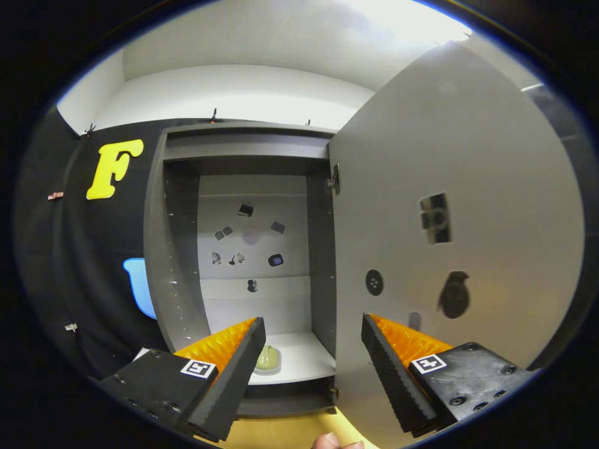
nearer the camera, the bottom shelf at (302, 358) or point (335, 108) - The bottom shelf at (302, 358).
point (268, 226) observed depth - 0.621 meters.
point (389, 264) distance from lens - 0.235 meters.
